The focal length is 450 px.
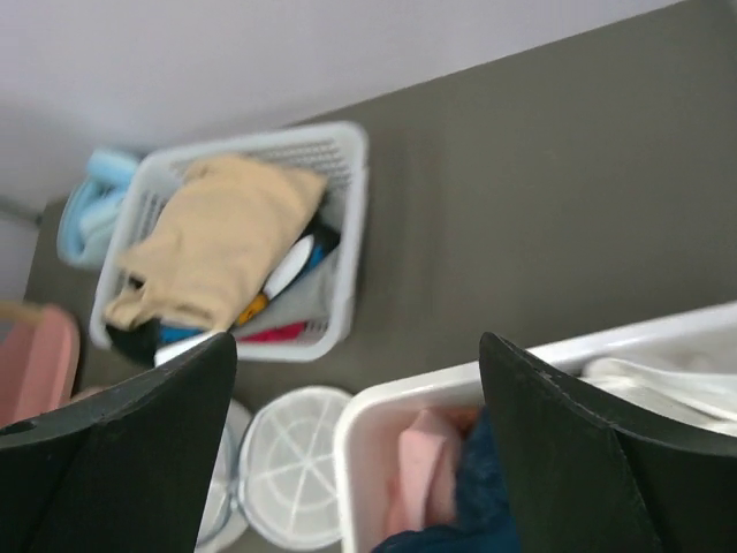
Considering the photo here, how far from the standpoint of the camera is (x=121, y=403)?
0.085 meters

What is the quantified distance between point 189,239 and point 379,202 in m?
0.235

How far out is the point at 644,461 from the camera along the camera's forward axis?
62 millimetres

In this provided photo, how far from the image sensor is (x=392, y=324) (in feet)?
1.700

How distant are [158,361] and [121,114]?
0.406 meters

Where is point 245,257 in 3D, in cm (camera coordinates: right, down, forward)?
(-13.2, -2.4, 48.5)

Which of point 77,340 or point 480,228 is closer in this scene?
point 480,228

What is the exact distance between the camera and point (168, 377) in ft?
0.327

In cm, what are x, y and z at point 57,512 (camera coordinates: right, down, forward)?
(-4.3, 3.2, 6.1)

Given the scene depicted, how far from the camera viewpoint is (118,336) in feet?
1.693

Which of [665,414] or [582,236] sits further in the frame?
[582,236]

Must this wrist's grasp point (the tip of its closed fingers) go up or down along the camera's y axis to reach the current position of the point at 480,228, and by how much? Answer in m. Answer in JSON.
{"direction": "up", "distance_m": 0.079}

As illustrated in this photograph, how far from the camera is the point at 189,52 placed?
55.5 cm

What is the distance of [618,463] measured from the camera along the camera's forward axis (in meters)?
0.068

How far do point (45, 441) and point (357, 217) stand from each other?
404 millimetres

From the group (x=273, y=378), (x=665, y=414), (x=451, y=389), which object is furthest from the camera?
(x=273, y=378)

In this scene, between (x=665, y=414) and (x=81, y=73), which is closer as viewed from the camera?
(x=665, y=414)

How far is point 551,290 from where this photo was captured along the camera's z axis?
462mm

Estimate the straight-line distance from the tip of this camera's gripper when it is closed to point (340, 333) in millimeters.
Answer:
277

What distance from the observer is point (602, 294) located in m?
0.442

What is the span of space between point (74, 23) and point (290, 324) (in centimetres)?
42.4

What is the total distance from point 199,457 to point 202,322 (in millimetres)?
376

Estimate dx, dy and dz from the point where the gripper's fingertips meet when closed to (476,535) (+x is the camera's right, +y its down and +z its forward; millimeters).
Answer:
(60, 112, 83)

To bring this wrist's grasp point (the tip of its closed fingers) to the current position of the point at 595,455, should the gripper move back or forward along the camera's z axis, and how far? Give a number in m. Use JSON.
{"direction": "back", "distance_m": 0.074}

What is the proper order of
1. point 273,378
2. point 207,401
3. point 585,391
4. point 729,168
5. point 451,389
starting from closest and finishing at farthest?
point 585,391
point 207,401
point 451,389
point 729,168
point 273,378

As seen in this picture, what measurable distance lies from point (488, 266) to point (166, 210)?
40.6 centimetres

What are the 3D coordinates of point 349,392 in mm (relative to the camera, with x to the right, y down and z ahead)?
(-21, 127, 511)
